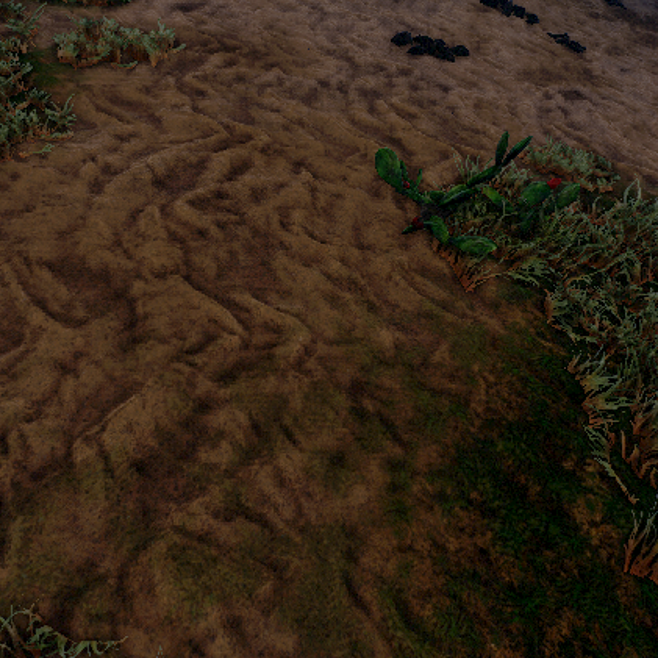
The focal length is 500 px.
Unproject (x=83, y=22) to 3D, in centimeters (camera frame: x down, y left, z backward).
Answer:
(-201, 161, -304)

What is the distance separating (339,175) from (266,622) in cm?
197

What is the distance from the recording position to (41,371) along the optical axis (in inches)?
57.0

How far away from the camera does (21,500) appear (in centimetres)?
123

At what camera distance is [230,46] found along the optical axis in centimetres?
352

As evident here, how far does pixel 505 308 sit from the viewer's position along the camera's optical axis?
2.05 m

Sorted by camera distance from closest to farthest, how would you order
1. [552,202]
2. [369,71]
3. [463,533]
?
1. [463,533]
2. [552,202]
3. [369,71]

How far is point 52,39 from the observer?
3003 millimetres

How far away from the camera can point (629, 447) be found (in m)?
1.68

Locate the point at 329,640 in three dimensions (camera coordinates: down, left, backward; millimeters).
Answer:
(657, 0, -1177)

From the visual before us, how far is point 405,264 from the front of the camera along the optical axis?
2.10 metres

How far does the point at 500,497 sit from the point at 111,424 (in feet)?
3.52

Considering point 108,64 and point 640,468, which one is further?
point 108,64

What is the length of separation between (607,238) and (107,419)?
7.69ft

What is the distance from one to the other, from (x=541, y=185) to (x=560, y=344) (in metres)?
0.92

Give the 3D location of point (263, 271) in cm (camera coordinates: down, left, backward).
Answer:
(-23, 26, -194)

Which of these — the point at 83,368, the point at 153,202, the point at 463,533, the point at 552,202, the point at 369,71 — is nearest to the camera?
the point at 463,533

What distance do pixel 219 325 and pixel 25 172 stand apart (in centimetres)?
116

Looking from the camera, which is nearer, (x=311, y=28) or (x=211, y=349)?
(x=211, y=349)

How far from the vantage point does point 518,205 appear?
245cm

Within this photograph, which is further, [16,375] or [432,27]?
[432,27]

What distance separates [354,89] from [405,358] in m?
2.40

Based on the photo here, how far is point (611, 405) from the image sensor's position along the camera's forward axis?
1.70 m
